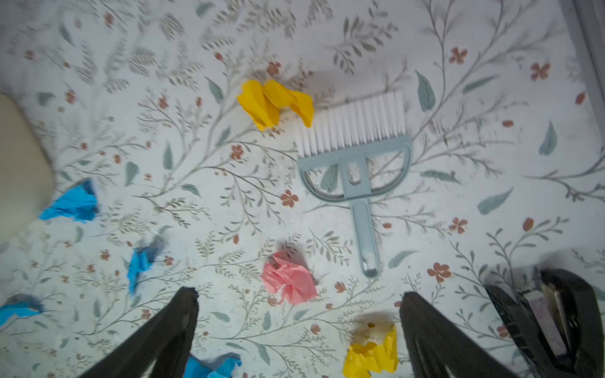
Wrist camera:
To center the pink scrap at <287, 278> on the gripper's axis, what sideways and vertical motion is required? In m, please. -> To center the pink scrap at <287, 278> on the tool axis, the gripper moves 0.011 metres left and 0.098 metres down.
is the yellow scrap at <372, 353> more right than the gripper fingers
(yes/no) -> Yes.
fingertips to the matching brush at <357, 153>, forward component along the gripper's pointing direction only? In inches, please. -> About 5.2 inches, forward only.
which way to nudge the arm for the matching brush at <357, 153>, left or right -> Right, judging by the image.
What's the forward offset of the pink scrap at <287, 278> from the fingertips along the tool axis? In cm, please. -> Around 9.8 centimetres to go.
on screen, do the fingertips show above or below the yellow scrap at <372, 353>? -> The fingertips appear above the yellow scrap at <372, 353> in the image.
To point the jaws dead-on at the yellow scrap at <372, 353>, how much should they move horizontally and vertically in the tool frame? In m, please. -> In the gripper's frame, pointing the fingers straight at the yellow scrap at <372, 353> calls for a shift of 0.070 metres right and 0.135 metres down.
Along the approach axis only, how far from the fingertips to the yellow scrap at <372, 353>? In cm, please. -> 4.8 centimetres more.
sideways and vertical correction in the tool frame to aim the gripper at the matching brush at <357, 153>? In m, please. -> Move the gripper 0.057 metres right and 0.020 metres up.
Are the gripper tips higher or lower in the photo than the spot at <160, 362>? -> The gripper tips are higher in the photo.
